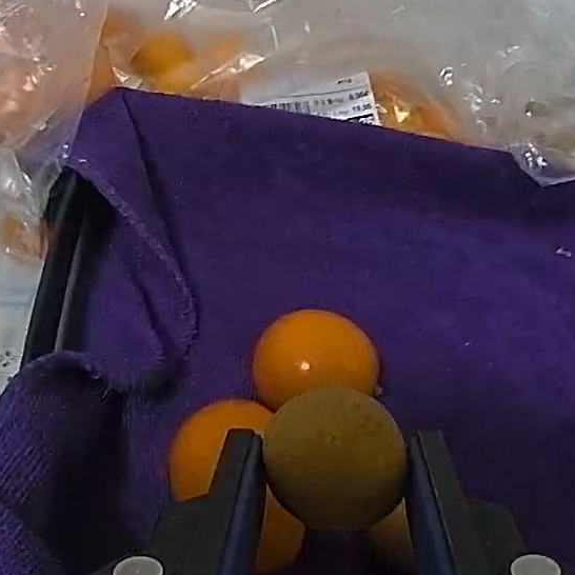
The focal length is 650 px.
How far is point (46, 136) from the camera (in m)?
0.199
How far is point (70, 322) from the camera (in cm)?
15.6
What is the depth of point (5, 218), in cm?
21.0
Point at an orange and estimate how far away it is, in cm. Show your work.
Pixel: (311, 350)
Opposite edges: (252, 365), (373, 346)
Apparent size = √((373 − 252)² + (365 − 346)²) = 122 px
Real size ≈ 3.3 cm
Depth = focal length × real size / apparent size = 650 × 3.3 / 122 = 17.6 cm
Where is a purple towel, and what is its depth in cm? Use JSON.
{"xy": [539, 325], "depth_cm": 24.6}
